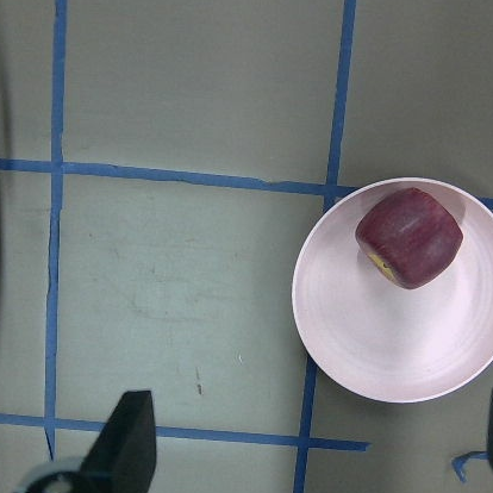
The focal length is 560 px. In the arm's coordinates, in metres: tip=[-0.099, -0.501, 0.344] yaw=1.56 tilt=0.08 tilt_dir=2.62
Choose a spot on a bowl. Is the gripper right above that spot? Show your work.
Bowl: at (393, 343)
Going straight down, the gripper lands at: (286, 261)
Error right in the picture ≈ 0.097 m
Error up in the picture ≈ -0.077 m
Picture right, in the arm's axes = (cos(yaw), sin(yaw)) = (cos(1.56), sin(1.56)) = (0.011, 1.000)
Picture up, in the arm's axes = (-sin(yaw), cos(yaw)) = (-1.000, 0.011)
Move = error right × picture right + error up × picture up = 0.097 × (0.011, 1.000) + (-0.077) × (-1.000, 0.011) = (0.078, 0.096) m
Goal = tip + move = (-0.099, -0.501) + (0.078, 0.096) = (-0.021, -0.405) m
Distance to move = √(0.078² + 0.096²) = 0.124 m
Lined up (within 0.02 m)? 0.124 ≥ 0.02, so no
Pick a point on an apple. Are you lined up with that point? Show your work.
Apple: at (411, 238)
Going straight down, the gripper lands at: (286, 261)
Error right in the picture ≈ 0.093 m
Error up in the picture ≈ 0.025 m
Picture right, in the arm's axes = (cos(yaw), sin(yaw)) = (cos(1.56), sin(1.56)) = (0.011, 1.000)
Picture up, in the arm's axes = (-sin(yaw), cos(yaw)) = (-1.000, 0.011)
Move = error right × picture right + error up × picture up = 0.093 × (0.011, 1.000) + 0.025 × (-1.000, 0.011) = (-0.024, 0.093) m
Goal = tip + move = (-0.099, -0.501) + (-0.024, 0.093) = (-0.123, -0.408) m
Distance to move = √((-0.024)² + 0.093²) = 0.096 m
Lined up (within 0.02 m)? 0.096 ≥ 0.02, so no
